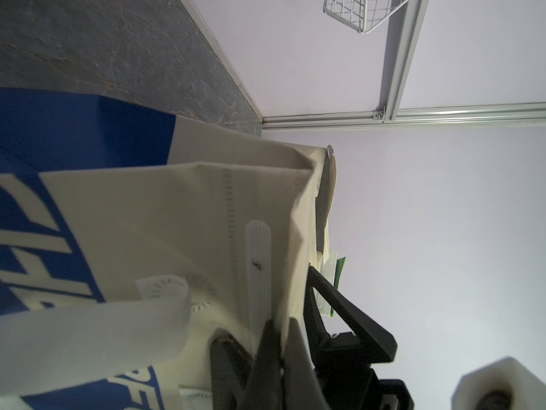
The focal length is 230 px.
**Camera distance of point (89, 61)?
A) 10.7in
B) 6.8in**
A

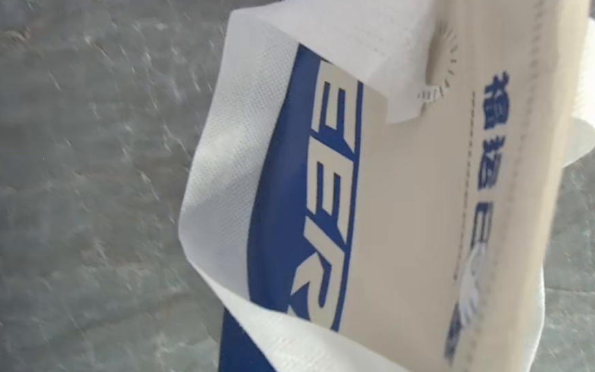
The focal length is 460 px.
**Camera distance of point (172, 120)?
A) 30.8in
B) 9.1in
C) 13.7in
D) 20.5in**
C

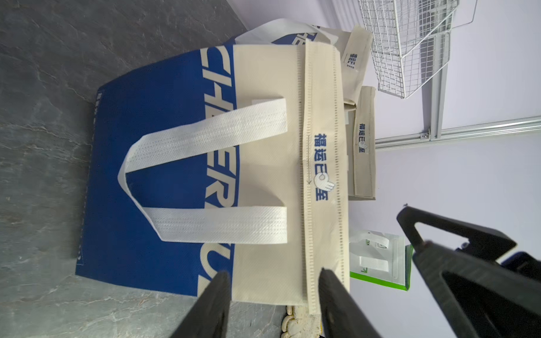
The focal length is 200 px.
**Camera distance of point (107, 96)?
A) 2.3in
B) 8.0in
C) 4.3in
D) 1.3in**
B

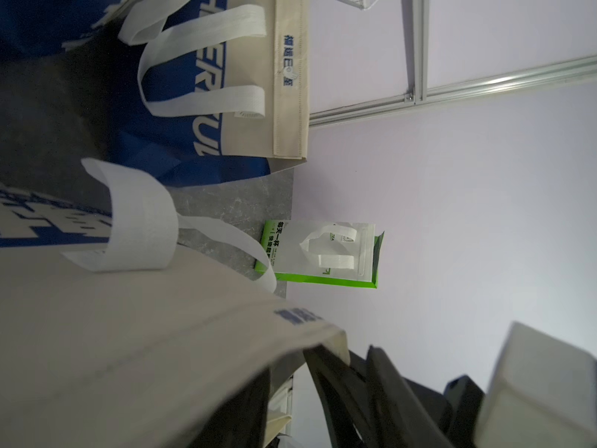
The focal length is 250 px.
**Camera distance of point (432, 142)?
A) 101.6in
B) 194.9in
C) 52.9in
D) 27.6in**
D

